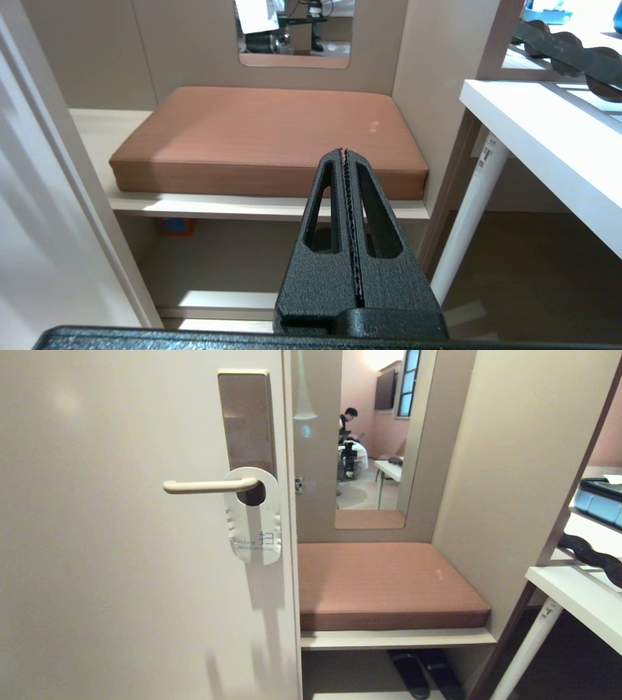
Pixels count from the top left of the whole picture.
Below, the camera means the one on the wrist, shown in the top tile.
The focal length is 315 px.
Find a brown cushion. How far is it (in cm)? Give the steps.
Location: (272, 131)
Edge pixels: (127, 138), (417, 146)
Span in pixels = sqrt((417 - 127)^2 + (146 - 138)^2) = 290 px
True span ≈ 67.1 cm
Depth = focal length * true span / span in pixels = 315 * 67.1 / 290 = 72.9 cm
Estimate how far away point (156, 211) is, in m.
0.67
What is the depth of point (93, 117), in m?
1.02
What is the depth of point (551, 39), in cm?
51.2
